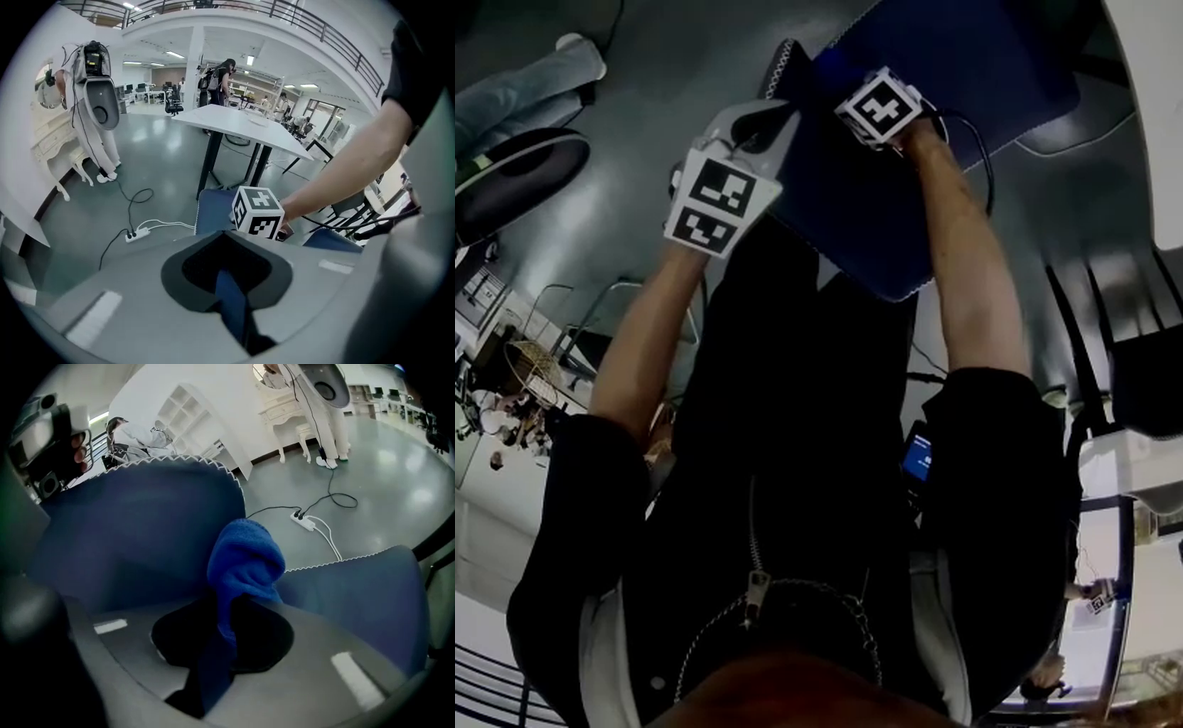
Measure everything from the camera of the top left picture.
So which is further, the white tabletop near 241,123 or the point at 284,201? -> the white tabletop near 241,123
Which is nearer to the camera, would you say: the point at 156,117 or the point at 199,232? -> the point at 199,232
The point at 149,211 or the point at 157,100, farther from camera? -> the point at 157,100
